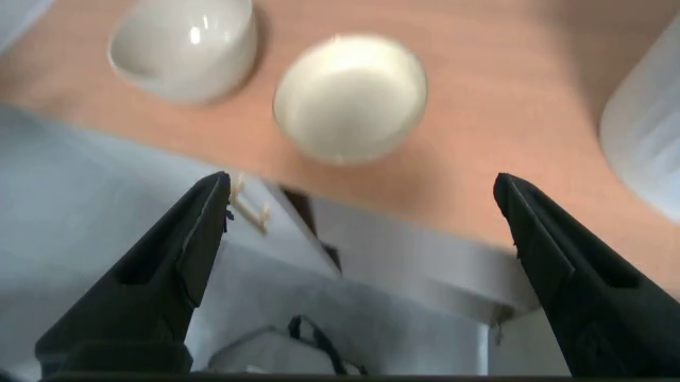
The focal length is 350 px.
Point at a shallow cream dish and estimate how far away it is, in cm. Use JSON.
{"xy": [351, 96], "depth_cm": 34.0}
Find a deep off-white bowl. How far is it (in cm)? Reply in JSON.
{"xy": [183, 45], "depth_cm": 37.4}
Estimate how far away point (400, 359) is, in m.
0.882
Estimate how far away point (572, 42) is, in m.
0.343
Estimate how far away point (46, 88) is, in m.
0.430
